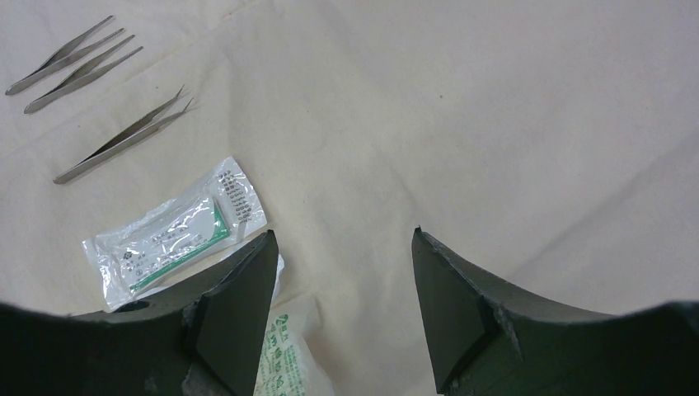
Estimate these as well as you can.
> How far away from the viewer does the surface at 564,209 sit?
~0.261 m.
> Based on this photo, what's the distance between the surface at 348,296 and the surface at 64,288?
~0.202 m.
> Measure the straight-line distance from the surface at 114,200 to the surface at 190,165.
~0.062 m.
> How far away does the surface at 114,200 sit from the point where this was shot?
~0.264 m.
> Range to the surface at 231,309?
~0.091 m.
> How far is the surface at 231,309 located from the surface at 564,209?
~0.256 m.
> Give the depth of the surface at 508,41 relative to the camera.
~0.287 m.
